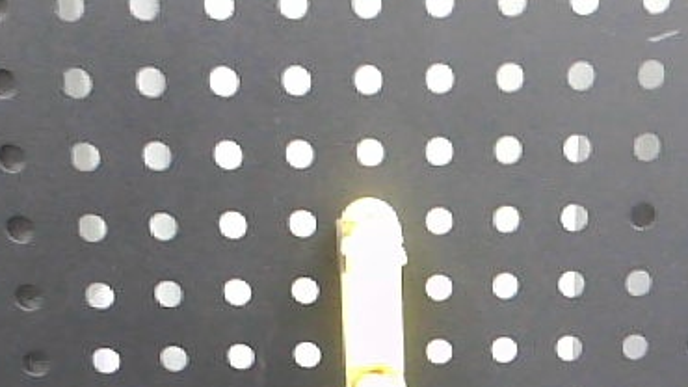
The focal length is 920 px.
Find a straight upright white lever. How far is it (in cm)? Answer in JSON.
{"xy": [376, 320], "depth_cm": 20.3}
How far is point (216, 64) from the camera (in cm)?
20.3
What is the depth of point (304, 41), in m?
0.20
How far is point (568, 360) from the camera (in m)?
0.22
